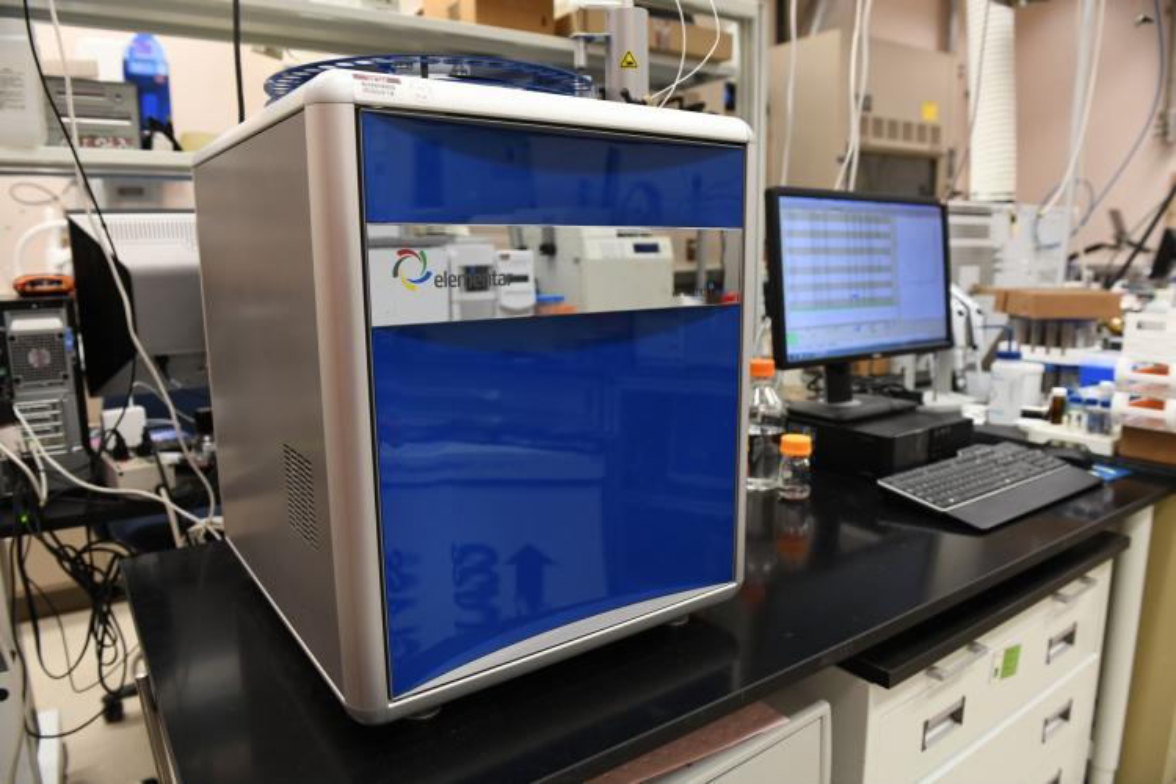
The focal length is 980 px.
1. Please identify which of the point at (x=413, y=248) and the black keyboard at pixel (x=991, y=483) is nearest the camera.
The point at (x=413, y=248)
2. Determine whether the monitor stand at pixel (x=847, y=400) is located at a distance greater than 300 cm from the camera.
No
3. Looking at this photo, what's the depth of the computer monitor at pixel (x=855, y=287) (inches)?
Roughly 73.8 in
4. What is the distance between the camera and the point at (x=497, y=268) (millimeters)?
Roughly 1054 mm
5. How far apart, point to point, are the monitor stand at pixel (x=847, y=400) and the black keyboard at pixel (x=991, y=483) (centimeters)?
Roughly 33.4 cm
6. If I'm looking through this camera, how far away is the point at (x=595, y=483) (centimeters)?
Roughly 116.0 cm
